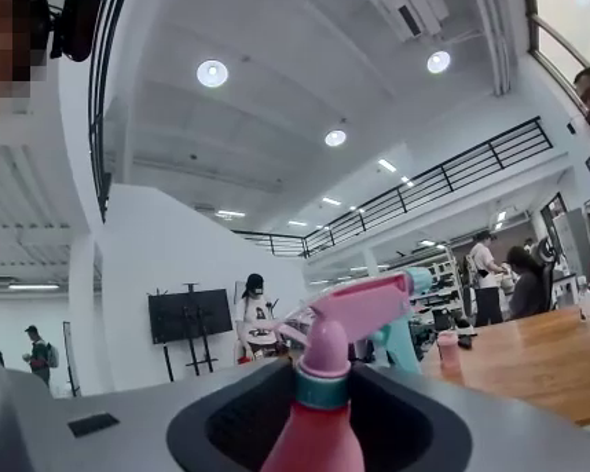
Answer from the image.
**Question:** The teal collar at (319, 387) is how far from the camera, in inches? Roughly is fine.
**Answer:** 4 inches

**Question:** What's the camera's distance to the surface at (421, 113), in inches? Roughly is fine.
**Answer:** 153 inches

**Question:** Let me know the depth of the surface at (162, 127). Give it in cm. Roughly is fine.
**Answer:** 362 centimeters

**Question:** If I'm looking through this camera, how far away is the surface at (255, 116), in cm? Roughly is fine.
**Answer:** 387 centimeters

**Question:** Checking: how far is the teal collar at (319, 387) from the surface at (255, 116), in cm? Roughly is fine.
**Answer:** 456 centimeters

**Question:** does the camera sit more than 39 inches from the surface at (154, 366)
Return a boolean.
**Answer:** True

